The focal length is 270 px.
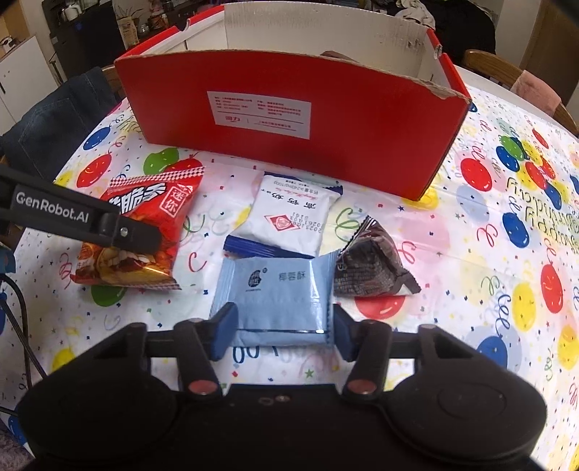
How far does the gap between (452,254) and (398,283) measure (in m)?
0.068

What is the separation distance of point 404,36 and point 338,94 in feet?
0.716

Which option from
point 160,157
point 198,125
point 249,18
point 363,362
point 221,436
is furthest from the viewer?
point 249,18

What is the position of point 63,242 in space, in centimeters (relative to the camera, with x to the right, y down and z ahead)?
(-21.7, -0.4, 20.0)

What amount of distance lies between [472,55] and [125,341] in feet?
2.960

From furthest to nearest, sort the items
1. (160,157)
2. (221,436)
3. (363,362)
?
(160,157)
(363,362)
(221,436)

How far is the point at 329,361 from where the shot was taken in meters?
0.154

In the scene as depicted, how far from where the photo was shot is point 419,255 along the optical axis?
0.604ft

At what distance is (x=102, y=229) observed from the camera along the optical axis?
0.096 meters

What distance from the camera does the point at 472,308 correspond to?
6.41 inches

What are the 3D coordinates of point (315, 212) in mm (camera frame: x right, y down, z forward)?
(22, -24, 187)

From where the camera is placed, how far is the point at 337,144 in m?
0.186

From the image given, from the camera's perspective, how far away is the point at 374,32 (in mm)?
244

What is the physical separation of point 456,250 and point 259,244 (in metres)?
0.155

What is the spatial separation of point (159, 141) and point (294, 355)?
24.1cm

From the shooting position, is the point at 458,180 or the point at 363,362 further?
the point at 458,180

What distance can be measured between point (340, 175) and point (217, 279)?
12.7 cm

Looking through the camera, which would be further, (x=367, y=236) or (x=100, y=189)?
(x=100, y=189)

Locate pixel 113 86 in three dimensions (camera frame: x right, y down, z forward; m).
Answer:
(-0.365, -0.341, 0.414)

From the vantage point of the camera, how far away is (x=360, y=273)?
0.155m

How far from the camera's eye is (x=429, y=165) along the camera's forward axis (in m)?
0.170

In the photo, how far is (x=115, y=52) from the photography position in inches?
56.41

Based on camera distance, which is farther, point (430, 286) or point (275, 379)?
point (430, 286)
